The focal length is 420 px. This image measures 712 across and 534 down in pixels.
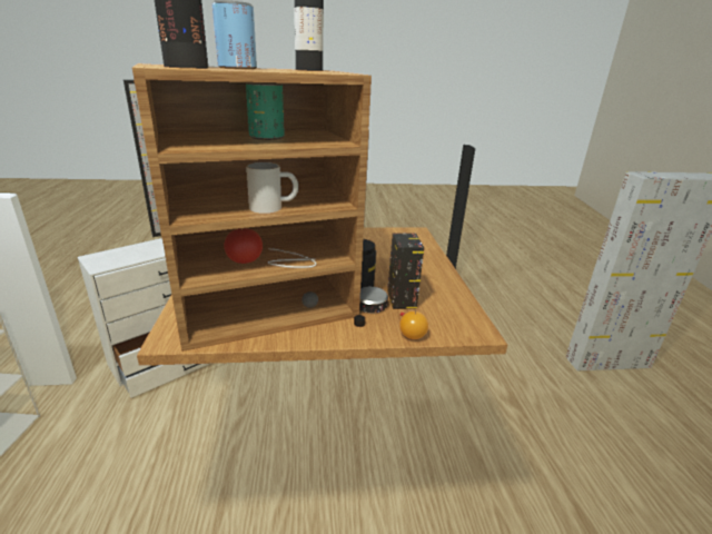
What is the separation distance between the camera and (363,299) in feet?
3.443

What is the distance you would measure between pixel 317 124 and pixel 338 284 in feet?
1.329

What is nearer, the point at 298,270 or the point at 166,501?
the point at 298,270

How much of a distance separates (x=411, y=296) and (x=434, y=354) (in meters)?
0.171

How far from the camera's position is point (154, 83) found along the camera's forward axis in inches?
34.07

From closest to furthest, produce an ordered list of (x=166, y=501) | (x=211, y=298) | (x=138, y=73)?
(x=138, y=73) < (x=211, y=298) < (x=166, y=501)

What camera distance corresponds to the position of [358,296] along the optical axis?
1.014 m

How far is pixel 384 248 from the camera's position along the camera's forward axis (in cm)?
142.8

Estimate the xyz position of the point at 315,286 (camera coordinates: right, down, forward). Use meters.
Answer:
(-0.110, 0.053, 1.139)

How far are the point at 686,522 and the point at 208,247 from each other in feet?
6.326

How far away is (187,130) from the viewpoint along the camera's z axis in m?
0.926

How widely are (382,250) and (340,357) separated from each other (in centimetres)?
55.4

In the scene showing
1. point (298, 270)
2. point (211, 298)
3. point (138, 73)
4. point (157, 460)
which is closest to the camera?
point (138, 73)

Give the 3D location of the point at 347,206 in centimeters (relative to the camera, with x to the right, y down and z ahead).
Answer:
(-1.8, -13.4, 92.7)

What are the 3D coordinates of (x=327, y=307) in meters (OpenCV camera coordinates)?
(-0.071, 0.101, 1.045)

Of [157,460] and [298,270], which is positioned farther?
[157,460]

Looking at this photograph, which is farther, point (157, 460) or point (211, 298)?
point (157, 460)

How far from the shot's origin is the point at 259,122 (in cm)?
85.9

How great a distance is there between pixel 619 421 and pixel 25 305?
2.738 m

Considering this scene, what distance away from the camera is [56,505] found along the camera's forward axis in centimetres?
149.8

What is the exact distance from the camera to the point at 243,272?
2.991 ft

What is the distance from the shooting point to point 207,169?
3.203ft

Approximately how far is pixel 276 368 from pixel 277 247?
132.3 centimetres
